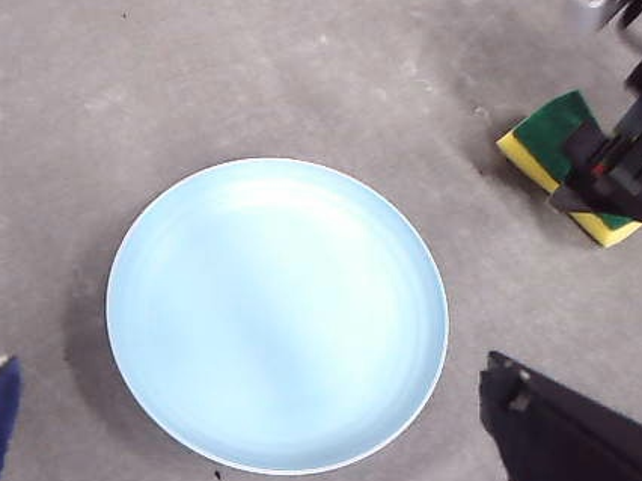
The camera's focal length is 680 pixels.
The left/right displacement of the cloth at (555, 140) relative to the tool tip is 21 cm to the right.
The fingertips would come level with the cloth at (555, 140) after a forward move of 36 cm.
